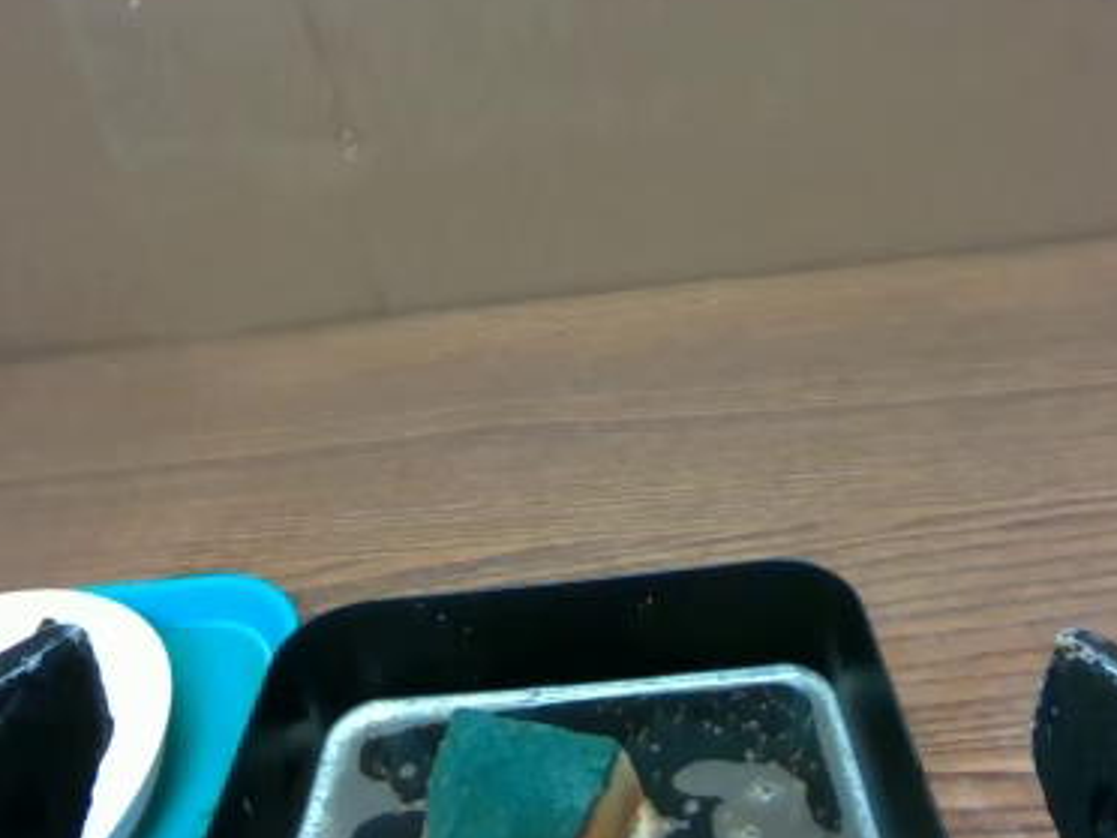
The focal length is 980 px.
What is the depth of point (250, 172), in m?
0.596
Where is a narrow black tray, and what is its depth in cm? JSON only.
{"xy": [749, 614], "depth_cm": 31.7}
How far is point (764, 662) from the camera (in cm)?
32.1
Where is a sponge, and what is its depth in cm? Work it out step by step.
Location: (535, 797)
Endpoints: (432, 786), (636, 821)
Apparent size = √((636 - 432)² + (821 - 786)²) = 207 px
True size ≈ 5.7 cm
Depth = focal length × true size / apparent size = 980 × 5.7 / 207 = 27.0 cm
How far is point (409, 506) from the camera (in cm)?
44.5
